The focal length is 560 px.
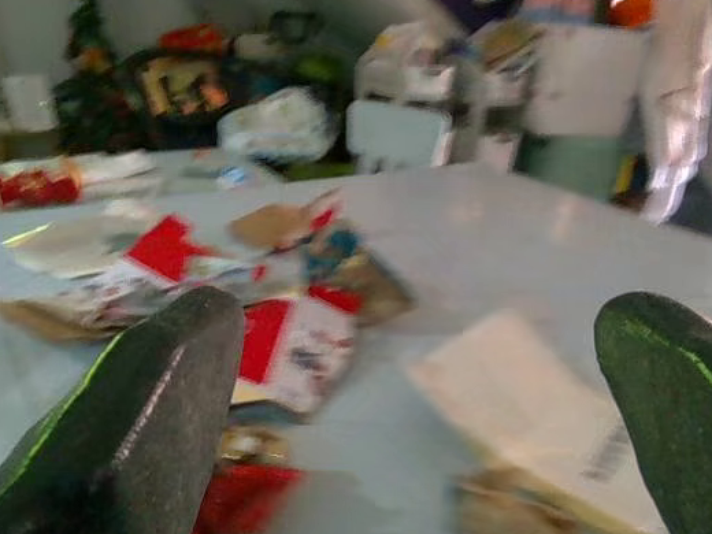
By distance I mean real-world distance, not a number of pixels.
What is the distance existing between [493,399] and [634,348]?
26.1cm

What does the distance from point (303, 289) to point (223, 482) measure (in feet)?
0.598

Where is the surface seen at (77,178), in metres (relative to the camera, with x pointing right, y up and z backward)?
(-0.631, 0.200, -1.288)

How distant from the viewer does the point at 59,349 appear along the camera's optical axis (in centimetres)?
36.5

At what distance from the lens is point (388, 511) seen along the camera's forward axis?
0.889 feet

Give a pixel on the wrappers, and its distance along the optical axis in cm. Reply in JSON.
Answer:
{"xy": [286, 348], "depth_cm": 35.5}

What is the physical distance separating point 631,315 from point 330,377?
289mm

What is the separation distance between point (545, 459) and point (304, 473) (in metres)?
0.132

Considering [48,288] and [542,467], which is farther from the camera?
[48,288]

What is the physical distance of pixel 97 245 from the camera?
494 millimetres

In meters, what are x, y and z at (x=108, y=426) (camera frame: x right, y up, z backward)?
(-0.027, -0.017, -0.061)

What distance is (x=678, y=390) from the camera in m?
0.076

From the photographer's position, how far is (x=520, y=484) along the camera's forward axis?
28.2cm

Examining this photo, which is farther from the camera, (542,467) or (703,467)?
(542,467)

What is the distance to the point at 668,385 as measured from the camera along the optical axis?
78 millimetres

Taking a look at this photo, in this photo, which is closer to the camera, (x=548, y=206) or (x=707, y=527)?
(x=707, y=527)

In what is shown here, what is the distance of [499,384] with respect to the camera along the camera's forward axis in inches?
13.70

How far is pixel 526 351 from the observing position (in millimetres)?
380
